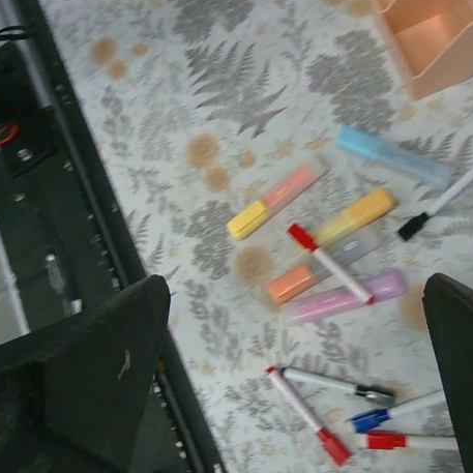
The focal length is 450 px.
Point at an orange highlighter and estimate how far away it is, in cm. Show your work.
Pixel: (311, 170)
Edge pixels: (231, 234), (324, 160)
Size in pixels = √((324 − 231)² + (234 − 160)²) = 119 px
Real size ≈ 12.1 cm
Distance from the camera = focal length × real size ÷ size in pixels = 450 × 12.1 ÷ 119 = 45.8 cm
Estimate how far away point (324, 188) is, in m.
0.46
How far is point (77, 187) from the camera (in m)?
0.53
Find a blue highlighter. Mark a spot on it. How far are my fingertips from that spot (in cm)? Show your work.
Where the fingertips would meet: at (295, 285), depth ≈ 14.9 cm
Blue highlighter: at (356, 142), depth ≈ 44.1 cm
Forward = object depth − fingertip depth = 44.1 − 14.9 = 29.2 cm
Right of the fingertips ≈ 5.8 cm
Down from the fingertips ≈ -10.4 cm
Straight-line distance = √(forward² + right² + down²) = √(29.2² + 5.8² + (-10.4)²) = 31.5 cm
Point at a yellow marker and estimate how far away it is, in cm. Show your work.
Pixel: (362, 213)
Edge pixels: (315, 240), (391, 195)
Size in pixels = √((391 − 315)² + (240 − 195)²) = 88 px
Real size ≈ 8.3 cm
Distance from the camera = focal length × real size ÷ size in pixels = 450 × 8.3 ÷ 88 = 42.4 cm
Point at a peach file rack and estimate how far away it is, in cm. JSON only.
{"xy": [463, 23], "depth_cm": 40.4}
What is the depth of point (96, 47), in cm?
57.9
